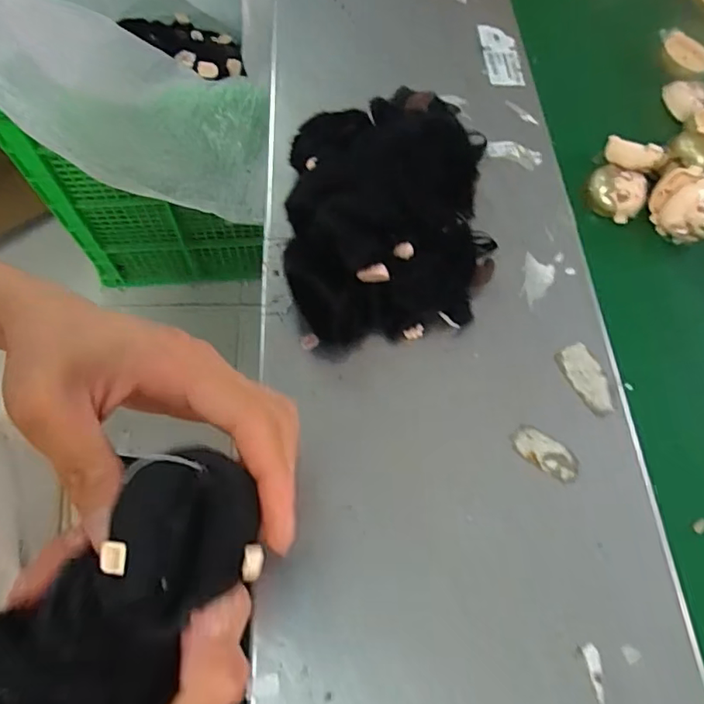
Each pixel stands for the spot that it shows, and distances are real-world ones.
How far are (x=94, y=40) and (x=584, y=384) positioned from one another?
0.588 metres

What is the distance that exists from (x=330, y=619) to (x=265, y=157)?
20.82 inches

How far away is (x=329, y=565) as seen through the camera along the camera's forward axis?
0.327m

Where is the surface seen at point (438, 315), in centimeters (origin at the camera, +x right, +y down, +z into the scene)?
(5.7, -2.9, 36.7)

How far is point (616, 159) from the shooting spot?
44.4 cm

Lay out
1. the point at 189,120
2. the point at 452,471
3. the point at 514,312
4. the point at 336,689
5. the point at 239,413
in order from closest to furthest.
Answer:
1. the point at 239,413
2. the point at 336,689
3. the point at 452,471
4. the point at 514,312
5. the point at 189,120

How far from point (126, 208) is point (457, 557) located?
2.562 ft

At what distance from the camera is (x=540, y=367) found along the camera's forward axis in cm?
37.5

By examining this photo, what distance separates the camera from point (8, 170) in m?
0.842

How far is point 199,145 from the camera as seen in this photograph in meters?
0.637

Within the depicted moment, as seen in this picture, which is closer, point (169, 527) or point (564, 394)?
point (169, 527)

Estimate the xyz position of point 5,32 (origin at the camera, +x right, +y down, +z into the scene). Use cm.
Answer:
(-31.4, -29.0, 43.1)

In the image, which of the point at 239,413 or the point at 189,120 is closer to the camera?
the point at 239,413

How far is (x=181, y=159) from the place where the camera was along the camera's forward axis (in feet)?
2.035

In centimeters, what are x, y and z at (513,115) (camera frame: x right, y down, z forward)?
(13.9, -20.8, 44.3)

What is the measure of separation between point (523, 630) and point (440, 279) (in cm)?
20.3

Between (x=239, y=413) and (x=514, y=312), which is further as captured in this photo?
(x=514, y=312)

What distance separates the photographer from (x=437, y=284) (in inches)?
14.24

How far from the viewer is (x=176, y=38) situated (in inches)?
28.94

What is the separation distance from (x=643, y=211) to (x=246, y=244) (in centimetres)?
72.5

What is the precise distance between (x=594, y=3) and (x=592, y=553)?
0.602 meters

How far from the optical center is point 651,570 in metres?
0.338

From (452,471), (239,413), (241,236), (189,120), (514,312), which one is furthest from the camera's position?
(241,236)
